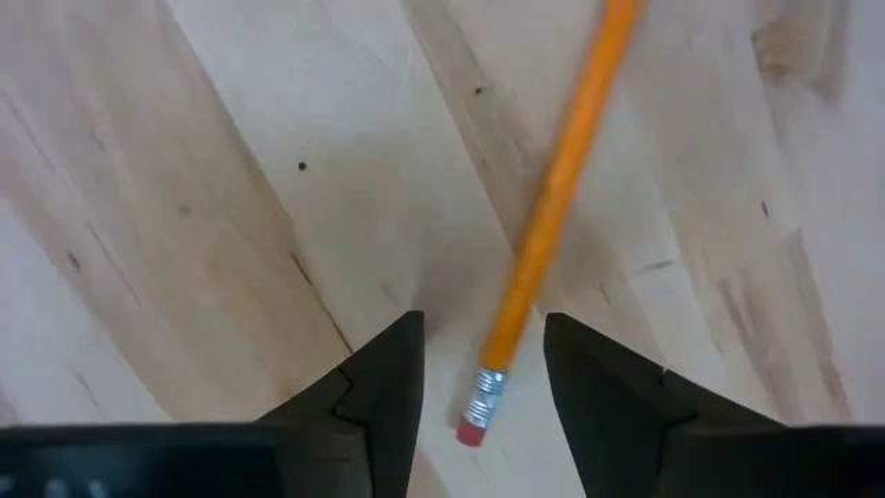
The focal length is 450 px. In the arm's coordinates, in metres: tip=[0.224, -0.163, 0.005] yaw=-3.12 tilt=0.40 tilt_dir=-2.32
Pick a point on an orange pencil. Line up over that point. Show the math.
Orange pencil: at (613, 36)
Going straight down, the gripper lands at: (486, 330)
Gap right in the picture ≈ 0.032 m
Gap up in the picture ≈ 0.072 m
Picture right, in the arm's axes = (cos(yaw), sin(yaw)) = (cos(-3.12), sin(-3.12)) = (-1.000, -0.022)
Picture up, in the arm's axes = (-sin(yaw), cos(yaw)) = (0.022, -1.000)
Move = gap right × picture right + gap up × picture up = 0.032 × (-1.000, -0.022) + 0.072 × (0.022, -1.000) = (-0.030, -0.073) m
New position = tip + move = (0.224, -0.163) + (-0.030, -0.073) = (0.194, -0.236) m
Distance to move = √((-0.030)² + (-0.073)²) = 0.079 m
Lined up already (within 0.02 m)? 0.079 ≥ 0.02, so no
